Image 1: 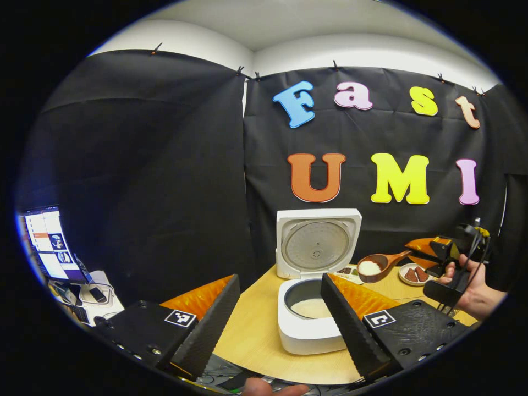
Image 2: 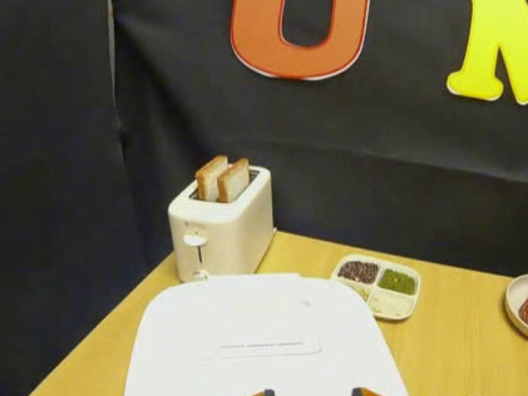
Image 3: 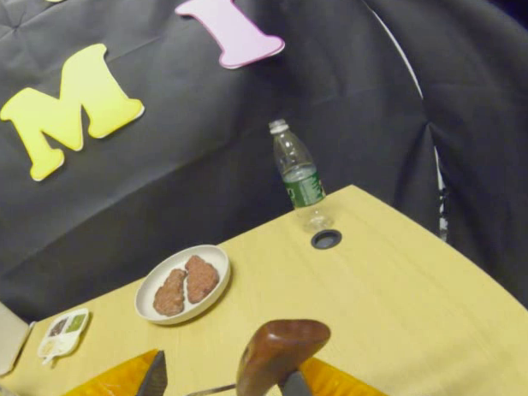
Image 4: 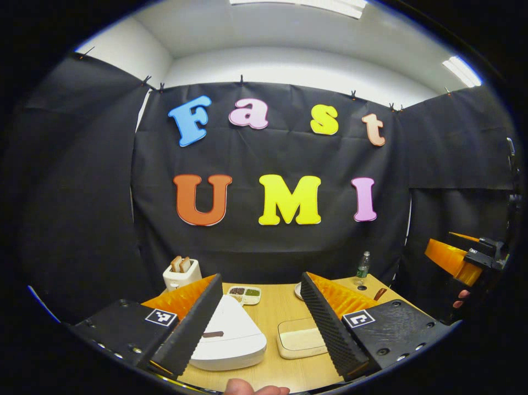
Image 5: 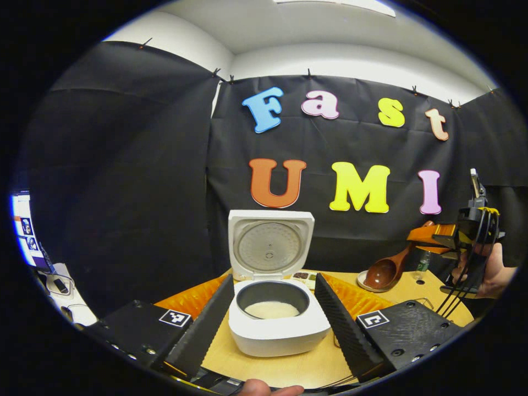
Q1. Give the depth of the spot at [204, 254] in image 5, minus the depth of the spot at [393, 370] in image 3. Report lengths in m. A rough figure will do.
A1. 0.79m

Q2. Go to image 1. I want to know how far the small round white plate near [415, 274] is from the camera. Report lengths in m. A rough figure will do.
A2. 0.46m

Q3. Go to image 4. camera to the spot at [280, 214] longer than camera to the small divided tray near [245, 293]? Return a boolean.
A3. true

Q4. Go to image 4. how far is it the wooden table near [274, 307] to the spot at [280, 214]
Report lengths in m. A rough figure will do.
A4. 0.51m

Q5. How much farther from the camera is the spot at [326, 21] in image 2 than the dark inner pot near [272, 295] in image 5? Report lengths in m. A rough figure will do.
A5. 0.22m

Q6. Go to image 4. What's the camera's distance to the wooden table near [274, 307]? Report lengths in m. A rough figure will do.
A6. 0.57m

